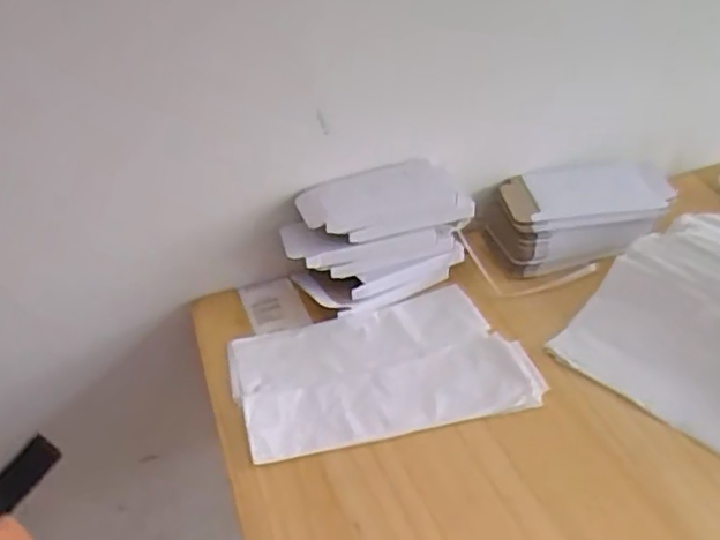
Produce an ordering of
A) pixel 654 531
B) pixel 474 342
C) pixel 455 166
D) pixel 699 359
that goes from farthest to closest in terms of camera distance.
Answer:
pixel 455 166 → pixel 474 342 → pixel 699 359 → pixel 654 531

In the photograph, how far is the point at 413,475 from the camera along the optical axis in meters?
0.566

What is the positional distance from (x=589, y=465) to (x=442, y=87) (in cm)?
44.1

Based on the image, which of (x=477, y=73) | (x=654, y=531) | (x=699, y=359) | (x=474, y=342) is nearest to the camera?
(x=654, y=531)

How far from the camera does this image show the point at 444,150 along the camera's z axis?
89.7cm

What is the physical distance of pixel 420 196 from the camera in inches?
28.71

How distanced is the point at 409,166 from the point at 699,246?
295 mm

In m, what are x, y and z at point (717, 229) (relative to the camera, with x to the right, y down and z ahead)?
(0.346, -0.040, 0.693)

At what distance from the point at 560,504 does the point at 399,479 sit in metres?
0.122

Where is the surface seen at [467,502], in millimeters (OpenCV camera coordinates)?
(83, 179, 547)

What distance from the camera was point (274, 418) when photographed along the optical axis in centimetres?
61.7

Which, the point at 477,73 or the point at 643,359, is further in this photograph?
the point at 477,73

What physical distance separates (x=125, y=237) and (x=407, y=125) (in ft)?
1.192

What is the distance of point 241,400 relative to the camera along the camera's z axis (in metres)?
0.637

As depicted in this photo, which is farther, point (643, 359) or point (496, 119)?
point (496, 119)

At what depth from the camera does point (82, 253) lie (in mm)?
751

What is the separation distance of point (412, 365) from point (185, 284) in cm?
27.3

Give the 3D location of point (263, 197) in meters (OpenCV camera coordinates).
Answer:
(-0.102, -0.076, 0.750)

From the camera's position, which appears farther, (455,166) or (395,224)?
(455,166)

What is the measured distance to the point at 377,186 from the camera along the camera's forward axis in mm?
743

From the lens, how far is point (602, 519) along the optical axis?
51.5cm

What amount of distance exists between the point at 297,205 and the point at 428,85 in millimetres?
212

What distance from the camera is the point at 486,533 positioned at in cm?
52.3
